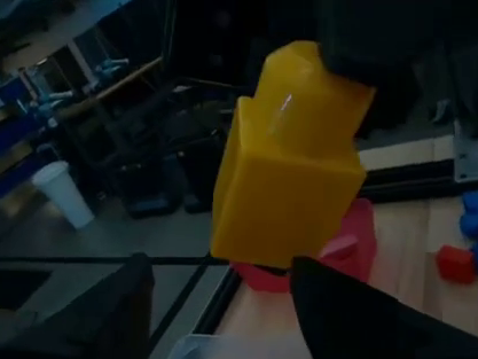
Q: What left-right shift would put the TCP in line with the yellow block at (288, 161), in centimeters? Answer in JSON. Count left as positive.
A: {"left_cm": -1.1}
